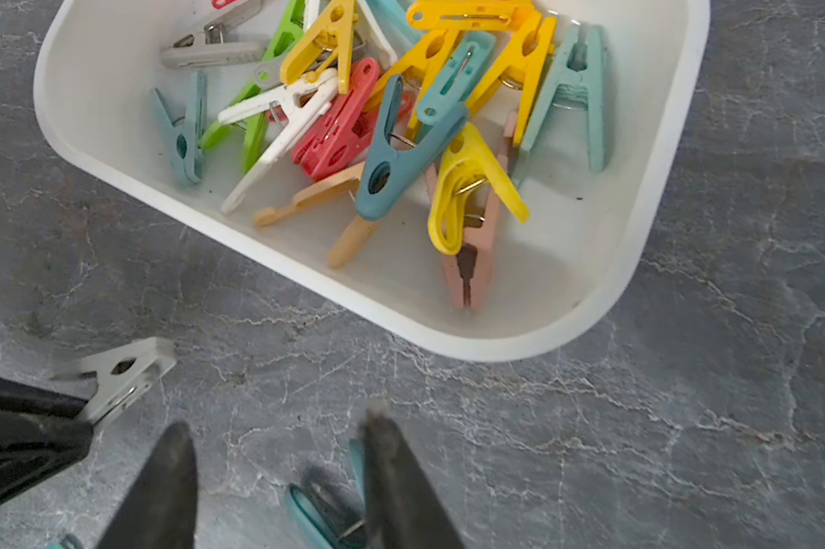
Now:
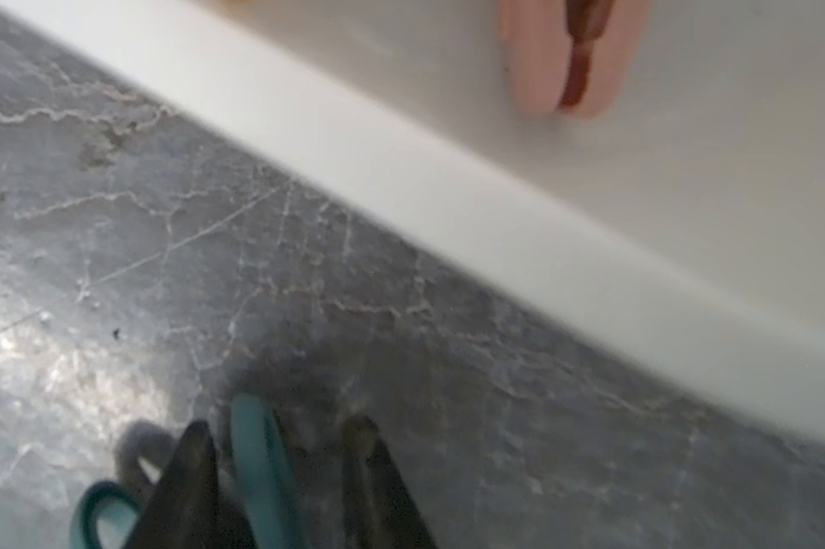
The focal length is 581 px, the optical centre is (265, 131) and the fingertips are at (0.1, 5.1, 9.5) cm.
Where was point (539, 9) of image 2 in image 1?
[450, 269]
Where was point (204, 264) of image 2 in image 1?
[335, 384]
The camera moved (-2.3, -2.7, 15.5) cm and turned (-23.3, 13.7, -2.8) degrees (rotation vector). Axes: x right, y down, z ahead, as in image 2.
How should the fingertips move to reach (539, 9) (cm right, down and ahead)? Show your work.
Match in image 1: (450, 269)
Lens distortion: small
Corrected for the turn = (450, 269) rotated by (23.3, -13.7, 2.8) degrees = (301, 32)
Shift in x = 301 - 539 = -238 px
Pixels from centre = 301 - 265 = 36 px
Depth = (focal length * move right - pixels from centre * move ahead) / shift = (581 * (-2.3) - 36 * 15.5) / (-238) = (-1336.3 - 558) / (-238) = -1894.3 / (-238) = 8.0 cm
Right of the camera = (x - centre x) * depth / focal length = (539 - 265) * 8.0 / 581 = 3.8 cm
Down from the camera = (y - centre y) * depth / focal length = (9 - 131) * 8.0 / 581 = -1.7 cm
From the fingertips = (right, down, depth) - fingertips = (3.8, -1.7, 8.0) - (0.1, 5.1, 9.5) = (3.7, -6.8, -1.5) cm
Between the fingers? no
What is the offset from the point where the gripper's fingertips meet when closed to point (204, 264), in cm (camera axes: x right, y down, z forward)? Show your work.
Match in image 1: (335, 384)
Lens distortion: small, but non-square pixels can throw off triangulation
Depth by eye ~ 10.1 cm
Right of the camera = (x - centre x) * depth / focal length = (204 - 265) * 10.1 / 581 = -1.1 cm
Down from the camera = (y - centre y) * depth / focal length = (264 - 131) * 10.1 / 581 = 2.3 cm
From the fingertips = (right, down, depth) - fingertips = (-1.1, 2.3, 10.1) - (0.1, 5.1, 9.5) = (-1.2, -2.8, 0.6) cm
Between the fingers? no
